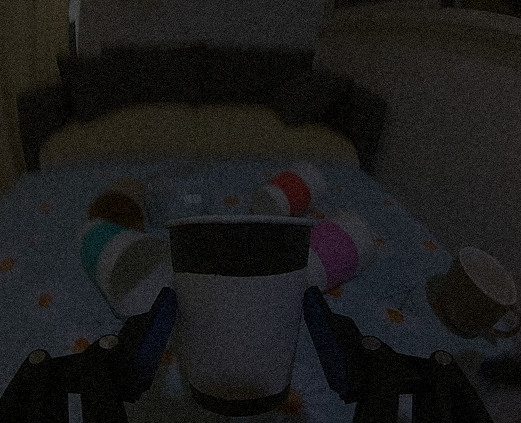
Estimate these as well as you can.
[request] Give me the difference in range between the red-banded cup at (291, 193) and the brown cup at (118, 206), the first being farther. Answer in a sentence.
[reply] The depth of the red-banded cup at (291, 193) minus the depth of the brown cup at (118, 206) comes out to 2.5in.
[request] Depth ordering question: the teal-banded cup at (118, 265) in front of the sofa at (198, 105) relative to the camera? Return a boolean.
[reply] True
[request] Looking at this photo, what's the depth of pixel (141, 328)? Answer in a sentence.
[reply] The z-distance from the camera to pixel (141, 328) is 3.0in.
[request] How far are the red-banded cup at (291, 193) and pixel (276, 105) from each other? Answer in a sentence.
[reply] The red-banded cup at (291, 193) and pixel (276, 105) are 33.5in apart.
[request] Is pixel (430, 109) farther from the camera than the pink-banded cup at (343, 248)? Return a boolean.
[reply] True
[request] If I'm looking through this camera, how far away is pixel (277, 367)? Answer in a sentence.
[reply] The camera's distance to pixel (277, 367) comes out to 3.8in.
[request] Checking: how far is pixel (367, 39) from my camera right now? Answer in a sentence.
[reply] Relative to the camera, pixel (367, 39) sits at a depth of 34.6in.
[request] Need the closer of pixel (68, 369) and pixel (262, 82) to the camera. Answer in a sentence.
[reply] Of pixel (68, 369) and pixel (262, 82), the lower depth value goes to pixel (68, 369).
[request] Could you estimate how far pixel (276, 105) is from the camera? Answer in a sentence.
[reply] In camera coordinates, pixel (276, 105) has a depth of 42.0in.
